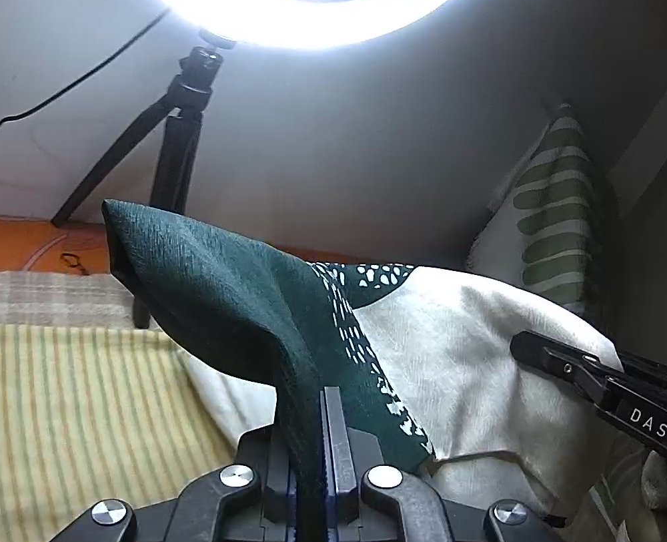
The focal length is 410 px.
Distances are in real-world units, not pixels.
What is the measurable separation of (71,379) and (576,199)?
721 millimetres

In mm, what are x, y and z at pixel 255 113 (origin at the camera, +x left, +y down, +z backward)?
(71, -147, -358)

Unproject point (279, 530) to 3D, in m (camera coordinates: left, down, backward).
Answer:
(0.009, 0.048, -0.065)

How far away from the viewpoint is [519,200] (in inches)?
25.39

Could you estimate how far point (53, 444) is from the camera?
180mm

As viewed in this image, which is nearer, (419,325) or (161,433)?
(419,325)

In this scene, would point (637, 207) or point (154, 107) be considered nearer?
point (154, 107)

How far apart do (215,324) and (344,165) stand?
39.6 cm

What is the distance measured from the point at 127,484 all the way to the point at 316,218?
381 millimetres

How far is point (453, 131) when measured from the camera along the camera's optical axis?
0.515m

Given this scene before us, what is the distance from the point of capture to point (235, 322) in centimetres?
9.7

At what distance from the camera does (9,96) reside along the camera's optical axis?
0.710 feet

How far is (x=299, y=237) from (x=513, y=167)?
40.9 centimetres

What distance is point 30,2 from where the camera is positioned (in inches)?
7.01

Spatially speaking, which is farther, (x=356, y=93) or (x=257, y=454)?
(x=356, y=93)

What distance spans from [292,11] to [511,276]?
56.4cm

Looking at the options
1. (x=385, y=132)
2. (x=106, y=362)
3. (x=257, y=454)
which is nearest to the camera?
(x=257, y=454)

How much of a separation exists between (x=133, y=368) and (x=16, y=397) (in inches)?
3.46

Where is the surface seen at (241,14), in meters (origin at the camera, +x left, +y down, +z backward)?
(0.055, -0.166, -0.221)

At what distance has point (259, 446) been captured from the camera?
0.091 m

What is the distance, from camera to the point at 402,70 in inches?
15.81

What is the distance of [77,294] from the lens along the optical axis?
273mm

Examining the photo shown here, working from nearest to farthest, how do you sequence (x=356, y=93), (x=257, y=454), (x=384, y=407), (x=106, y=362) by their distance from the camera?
1. (x=257, y=454)
2. (x=384, y=407)
3. (x=106, y=362)
4. (x=356, y=93)
